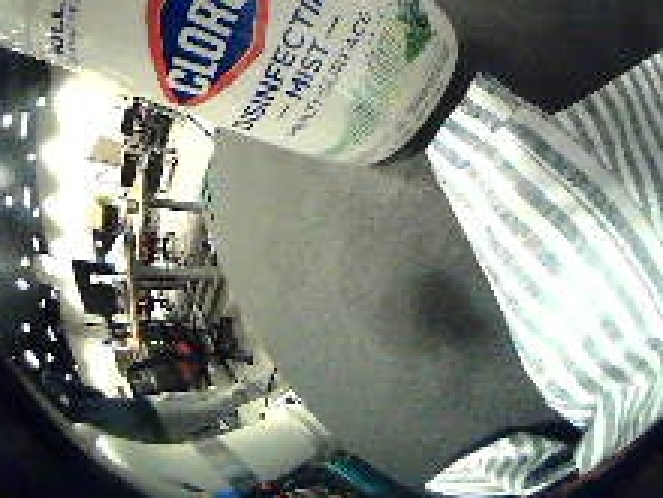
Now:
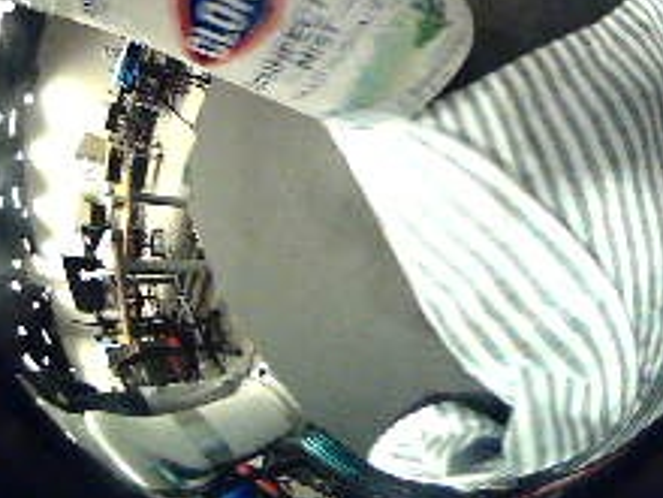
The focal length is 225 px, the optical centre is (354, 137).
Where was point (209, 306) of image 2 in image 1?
[221, 312]
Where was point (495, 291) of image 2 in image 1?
[591, 329]
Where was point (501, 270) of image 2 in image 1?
[600, 308]
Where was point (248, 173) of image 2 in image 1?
[279, 195]
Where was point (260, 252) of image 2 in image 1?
[296, 289]
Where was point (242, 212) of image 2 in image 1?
[272, 241]
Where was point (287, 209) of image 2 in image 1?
[334, 244]
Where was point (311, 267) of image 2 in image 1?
[367, 314]
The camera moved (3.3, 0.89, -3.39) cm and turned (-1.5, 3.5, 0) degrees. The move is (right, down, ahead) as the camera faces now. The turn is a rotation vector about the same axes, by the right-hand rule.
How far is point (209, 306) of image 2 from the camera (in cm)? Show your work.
Match in image 1: (221, 312)
Lens distortion: too large to triangulate
Estimated depth: about 142.7 cm
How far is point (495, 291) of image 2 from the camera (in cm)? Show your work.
Match in image 1: (591, 329)
Lens distortion: too large to triangulate
Estimated depth: about 8.4 cm
